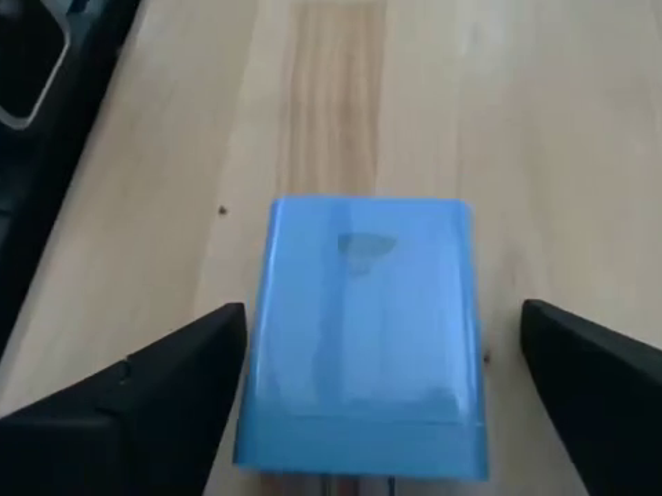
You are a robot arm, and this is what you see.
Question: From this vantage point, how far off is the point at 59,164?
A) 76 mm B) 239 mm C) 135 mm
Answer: C

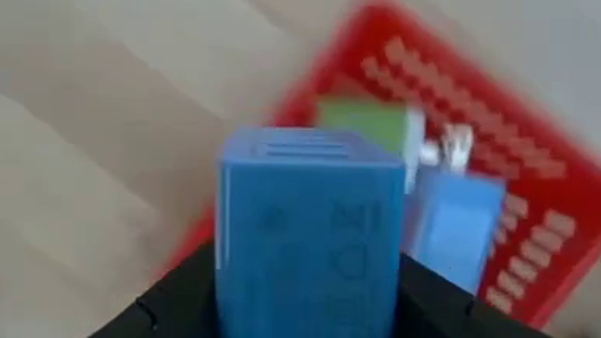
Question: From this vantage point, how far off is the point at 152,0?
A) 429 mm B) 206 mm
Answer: B

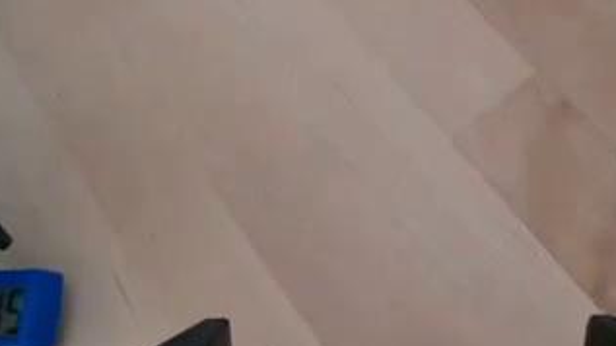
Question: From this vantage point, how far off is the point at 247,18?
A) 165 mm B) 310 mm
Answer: B

